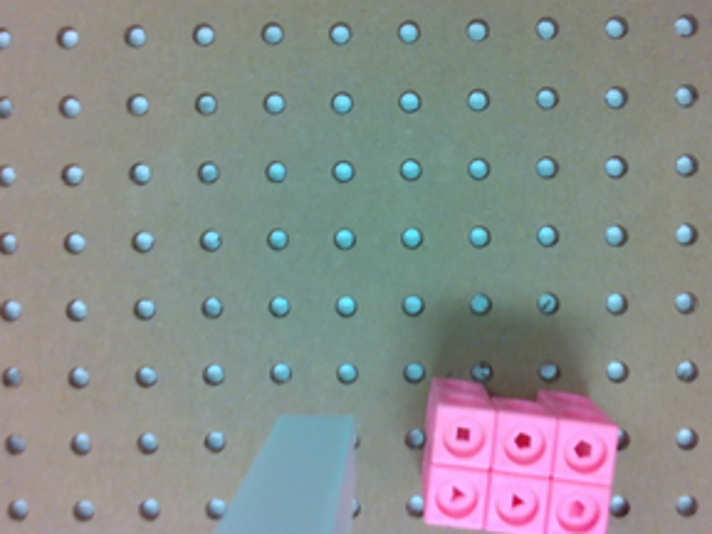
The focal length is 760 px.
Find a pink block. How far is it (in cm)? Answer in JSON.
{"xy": [517, 500], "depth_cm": 25.1}
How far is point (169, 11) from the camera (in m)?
0.282
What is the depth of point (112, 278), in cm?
28.7
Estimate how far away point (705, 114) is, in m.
0.280
